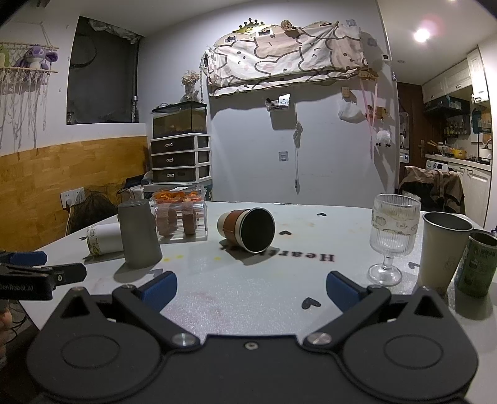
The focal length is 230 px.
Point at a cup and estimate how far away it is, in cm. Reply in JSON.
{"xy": [249, 229], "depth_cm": 44.3}
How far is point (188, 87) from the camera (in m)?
1.245
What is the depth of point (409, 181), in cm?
106.0
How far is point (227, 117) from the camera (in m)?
1.335
